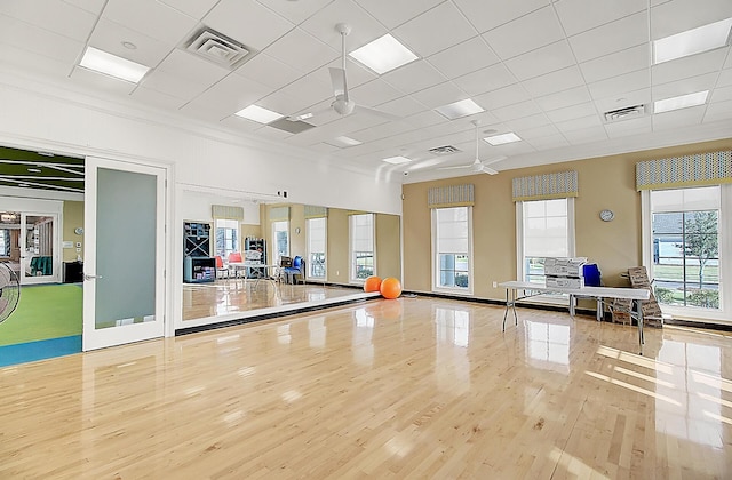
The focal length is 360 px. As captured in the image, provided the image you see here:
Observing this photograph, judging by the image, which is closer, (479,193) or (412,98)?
(412,98)

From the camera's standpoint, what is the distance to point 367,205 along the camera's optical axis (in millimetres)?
8523

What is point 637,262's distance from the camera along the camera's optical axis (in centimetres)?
624

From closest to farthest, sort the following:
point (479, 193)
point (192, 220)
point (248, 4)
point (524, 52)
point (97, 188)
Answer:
point (248, 4), point (524, 52), point (97, 188), point (479, 193), point (192, 220)

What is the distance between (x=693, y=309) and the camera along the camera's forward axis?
5785 mm

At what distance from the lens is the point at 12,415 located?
2.74 m

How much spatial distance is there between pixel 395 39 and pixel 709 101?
4.37 metres

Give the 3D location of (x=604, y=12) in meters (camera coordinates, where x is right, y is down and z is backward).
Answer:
(1.92, -1.84, -2.94)

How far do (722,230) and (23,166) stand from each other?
42.0 feet

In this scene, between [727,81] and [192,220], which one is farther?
[192,220]

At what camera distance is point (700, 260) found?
5.75 metres

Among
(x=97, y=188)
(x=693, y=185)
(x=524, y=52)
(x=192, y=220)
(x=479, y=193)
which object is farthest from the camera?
(x=192, y=220)

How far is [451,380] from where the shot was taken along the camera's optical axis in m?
3.46

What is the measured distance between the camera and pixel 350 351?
14.5ft

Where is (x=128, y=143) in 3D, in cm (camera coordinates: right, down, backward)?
(-308, -125, -473)

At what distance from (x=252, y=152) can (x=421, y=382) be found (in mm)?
4662

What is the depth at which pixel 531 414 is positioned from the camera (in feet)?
9.05

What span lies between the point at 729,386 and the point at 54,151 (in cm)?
743

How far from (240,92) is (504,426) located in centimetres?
440

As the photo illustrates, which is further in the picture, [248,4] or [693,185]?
[693,185]

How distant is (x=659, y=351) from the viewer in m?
4.46

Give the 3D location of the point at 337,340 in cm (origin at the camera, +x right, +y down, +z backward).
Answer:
(-38, 136, -496)

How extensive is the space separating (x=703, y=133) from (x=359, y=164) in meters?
5.93
